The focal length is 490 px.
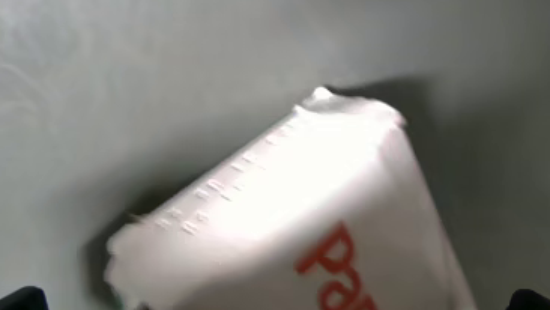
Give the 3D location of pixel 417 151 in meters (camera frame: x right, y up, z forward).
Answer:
(0.032, 0.001, 0.109)

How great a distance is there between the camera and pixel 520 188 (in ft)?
0.385

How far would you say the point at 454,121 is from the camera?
0.107m

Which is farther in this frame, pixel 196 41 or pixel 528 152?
pixel 528 152

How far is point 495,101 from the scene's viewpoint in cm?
10.7

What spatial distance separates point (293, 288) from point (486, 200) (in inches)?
2.24

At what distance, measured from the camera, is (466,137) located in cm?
10.9

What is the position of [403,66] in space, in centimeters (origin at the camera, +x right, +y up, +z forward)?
(2.6, 1.8, 10.0)

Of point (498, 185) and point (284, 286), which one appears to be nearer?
point (284, 286)

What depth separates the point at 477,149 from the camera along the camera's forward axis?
0.111 metres

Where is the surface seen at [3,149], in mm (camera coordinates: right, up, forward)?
(-53, 1, 94)

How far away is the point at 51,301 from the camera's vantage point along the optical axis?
10.9 centimetres

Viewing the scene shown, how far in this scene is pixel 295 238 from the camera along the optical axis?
0.087m

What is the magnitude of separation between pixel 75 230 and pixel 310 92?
5.7 cm

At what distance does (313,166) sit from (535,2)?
58mm

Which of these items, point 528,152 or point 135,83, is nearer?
point 135,83

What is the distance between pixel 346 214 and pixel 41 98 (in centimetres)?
6.1

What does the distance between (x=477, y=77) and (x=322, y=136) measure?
3.8cm

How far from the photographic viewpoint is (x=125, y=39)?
89 millimetres

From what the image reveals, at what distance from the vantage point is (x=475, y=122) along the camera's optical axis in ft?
0.354

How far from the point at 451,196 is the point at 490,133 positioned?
0.017 meters
